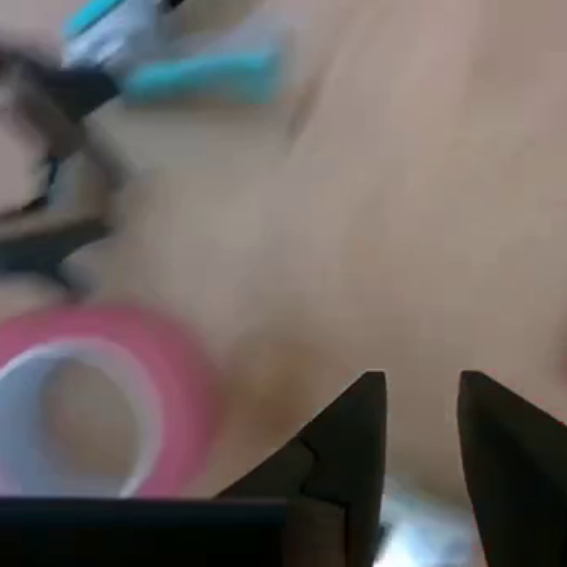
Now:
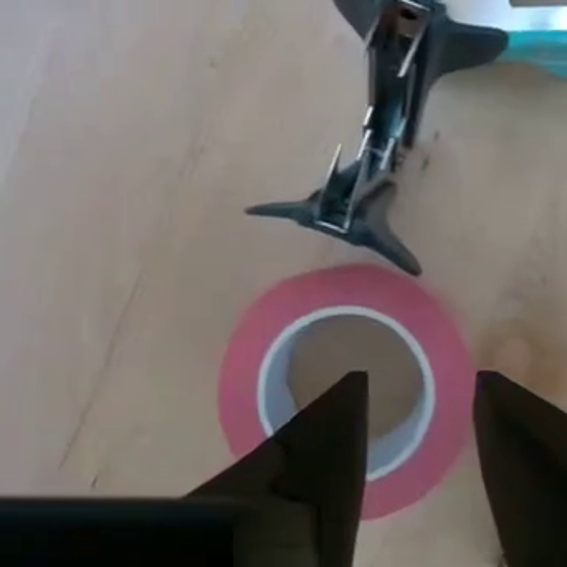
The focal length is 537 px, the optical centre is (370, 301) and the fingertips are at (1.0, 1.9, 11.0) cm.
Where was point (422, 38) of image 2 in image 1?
[14, 91]
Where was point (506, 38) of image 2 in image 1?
[110, 79]
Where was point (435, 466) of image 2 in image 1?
[175, 484]
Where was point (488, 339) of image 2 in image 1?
[235, 354]
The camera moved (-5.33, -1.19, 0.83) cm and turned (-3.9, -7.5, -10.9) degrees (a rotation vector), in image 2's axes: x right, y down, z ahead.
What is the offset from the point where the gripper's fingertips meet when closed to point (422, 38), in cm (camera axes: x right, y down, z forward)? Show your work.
Match in image 1: (14, 91)
Lens distortion: small
With the camera's turn undone = (14, 91) rotated by (3.9, 7.5, 10.9) degrees = (144, 9)
Shift in x = 144 - 422 = -278 px
Pixels from centre = 144 - 370 = -226 px
Depth = (focal length · move right - pixels from centre · move ahead) / shift = (537 · (-5.33) - (-226) · 0.83) / (-278) = (-2862.21 - (-187.58)) / (-278) = -2674.63 / (-278) = 9.6 cm
Right of the camera = (x - centre x) · depth / focal length = (422 - 370) · 9.6 / 537 = 0.9 cm
Down from the camera = (y - centre y) · depth / focal length = (38 - 301) · 9.6 / 537 = -4.7 cm
Offset = (right, down, depth) - fingertips = (0.9, -4.7, 9.6) - (1.0, 1.9, 11.0) = (-0.1, -6.6, -1.4) cm
Between the fingers? no
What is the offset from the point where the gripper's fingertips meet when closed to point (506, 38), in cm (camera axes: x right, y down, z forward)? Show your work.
Match in image 1: (110, 79)
Lens distortion: small
With the camera's turn undone = (110, 79) rotated by (3.9, 7.5, 10.9) degrees = (233, 8)
Shift in x = 233 - 506 = -273 px
Pixels from centre = 233 - 370 = -137 px
Depth = (focal length · move right - pixels from centre · move ahead) / shift = (537 · (-5.33) - (-137) · 0.83) / (-273) = (-2862.21 - (-113.71)) / (-273) = -2748.5 / (-273) = 10.1 cm
Right of the camera = (x - centre x) · depth / focal length = (506 - 370) · 10.1 / 537 = 2.6 cm
Down from the camera = (y - centre y) · depth / focal length = (38 - 301) · 10.1 / 537 = -4.9 cm
Offset = (right, down, depth) - fingertips = (2.6, -4.9, 10.1) - (1.0, 1.9, 11.0) = (1.6, -6.8, -0.9) cm
Between the fingers? no
